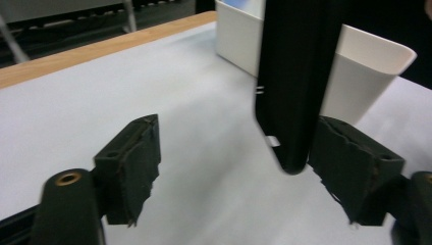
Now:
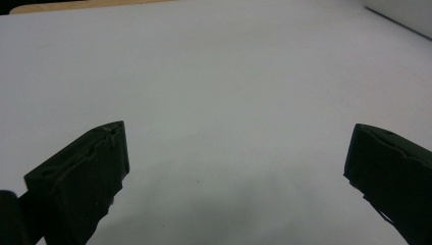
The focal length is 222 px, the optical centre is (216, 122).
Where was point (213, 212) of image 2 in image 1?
out of view
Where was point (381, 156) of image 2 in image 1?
on the gripper
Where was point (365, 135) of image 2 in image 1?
on the gripper
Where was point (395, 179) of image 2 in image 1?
on the gripper
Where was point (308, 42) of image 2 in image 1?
hidden
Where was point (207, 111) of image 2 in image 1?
out of view
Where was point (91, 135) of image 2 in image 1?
on the gripper
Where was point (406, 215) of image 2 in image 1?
on the gripper
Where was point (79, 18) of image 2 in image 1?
out of view
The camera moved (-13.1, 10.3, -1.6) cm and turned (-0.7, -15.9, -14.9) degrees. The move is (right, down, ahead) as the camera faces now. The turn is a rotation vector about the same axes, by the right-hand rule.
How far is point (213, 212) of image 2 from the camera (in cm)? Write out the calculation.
Match in image 1: out of view, so can't triangulate
Depth: about 14.0 cm
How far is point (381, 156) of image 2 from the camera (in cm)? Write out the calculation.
Match in image 1: it moves with the camera, so can't triangulate
Depth: about 7.4 cm
